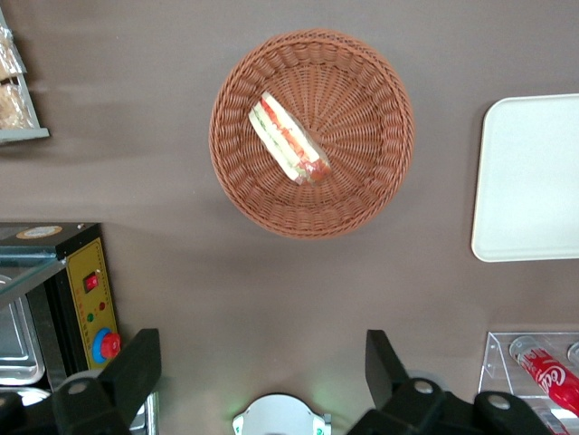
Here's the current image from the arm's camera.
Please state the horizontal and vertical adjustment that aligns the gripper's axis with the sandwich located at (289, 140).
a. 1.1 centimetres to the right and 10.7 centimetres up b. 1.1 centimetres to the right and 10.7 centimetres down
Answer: a
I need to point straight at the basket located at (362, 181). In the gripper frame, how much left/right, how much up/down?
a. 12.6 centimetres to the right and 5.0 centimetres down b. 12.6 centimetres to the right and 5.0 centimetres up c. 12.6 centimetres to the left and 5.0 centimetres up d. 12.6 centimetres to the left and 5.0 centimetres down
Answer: b
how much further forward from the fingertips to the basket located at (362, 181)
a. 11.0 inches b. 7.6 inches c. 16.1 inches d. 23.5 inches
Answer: c
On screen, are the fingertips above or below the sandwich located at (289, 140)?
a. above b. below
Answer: b
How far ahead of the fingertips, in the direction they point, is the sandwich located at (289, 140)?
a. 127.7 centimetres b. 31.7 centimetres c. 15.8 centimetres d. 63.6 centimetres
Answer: b
